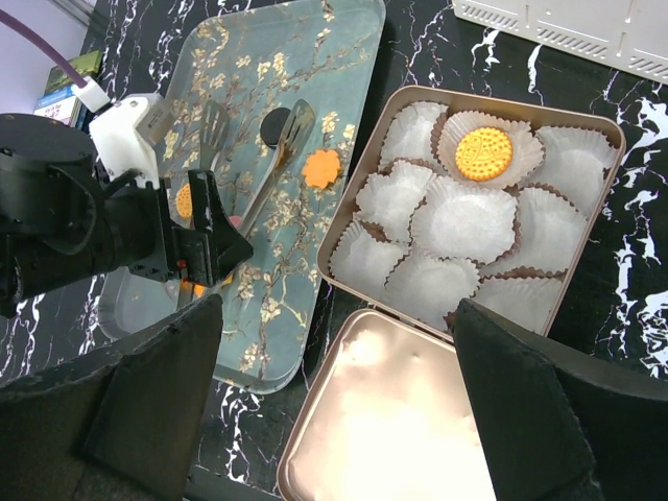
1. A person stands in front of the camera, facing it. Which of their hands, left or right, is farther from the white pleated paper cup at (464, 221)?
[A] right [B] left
A
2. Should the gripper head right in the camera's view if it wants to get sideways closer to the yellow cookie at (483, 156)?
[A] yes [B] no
A
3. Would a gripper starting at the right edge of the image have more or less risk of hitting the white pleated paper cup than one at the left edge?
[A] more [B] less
A
